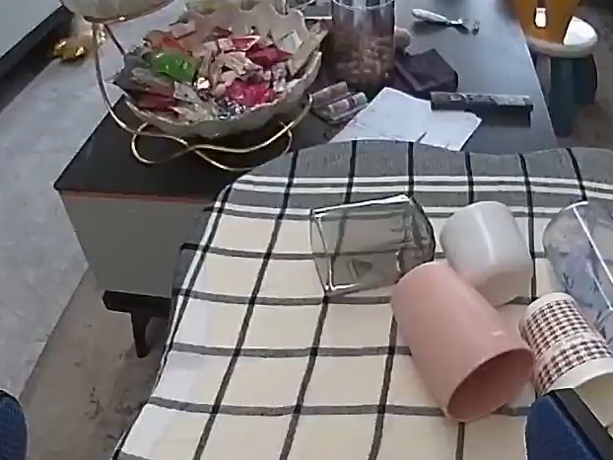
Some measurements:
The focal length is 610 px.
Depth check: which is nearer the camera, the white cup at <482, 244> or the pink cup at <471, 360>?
pink cup
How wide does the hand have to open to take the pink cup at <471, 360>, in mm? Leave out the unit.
68
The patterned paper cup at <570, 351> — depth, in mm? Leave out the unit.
372
